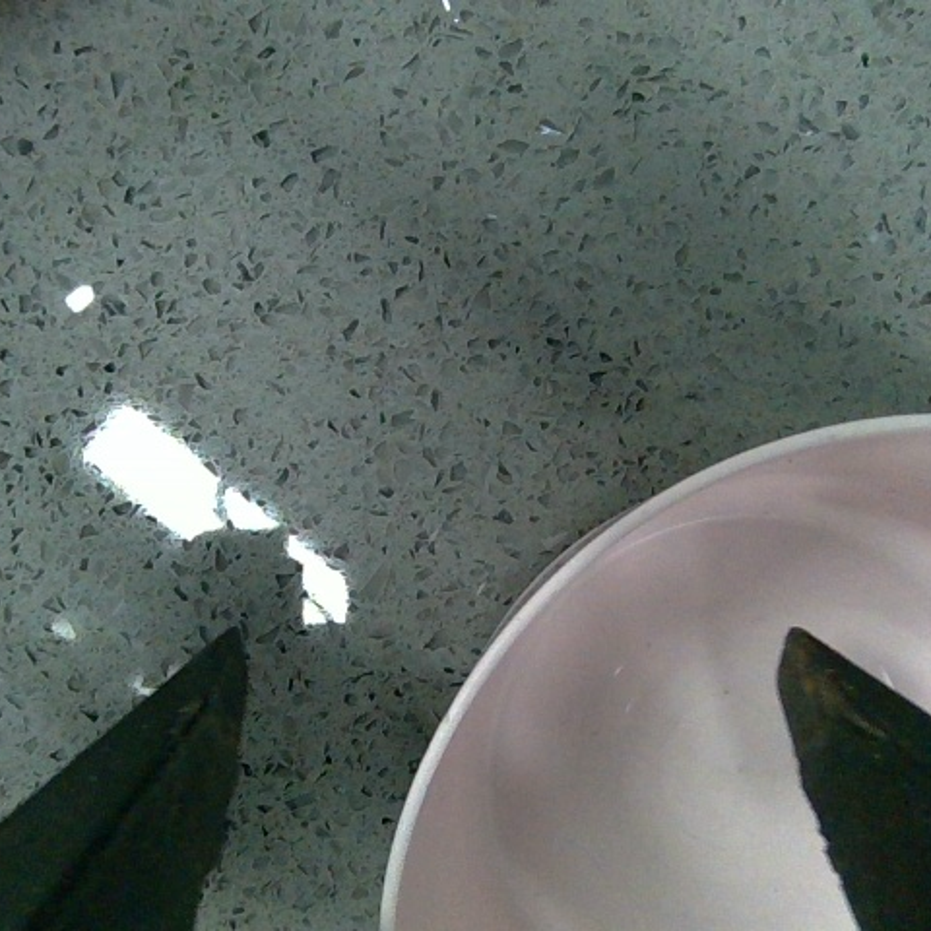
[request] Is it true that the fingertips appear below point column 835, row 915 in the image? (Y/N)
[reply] N
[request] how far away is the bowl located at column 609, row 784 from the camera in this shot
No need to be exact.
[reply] 5in
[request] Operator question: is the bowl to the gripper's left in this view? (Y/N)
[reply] N
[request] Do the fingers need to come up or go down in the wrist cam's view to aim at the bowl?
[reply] down
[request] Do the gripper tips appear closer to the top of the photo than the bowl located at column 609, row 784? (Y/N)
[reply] Y
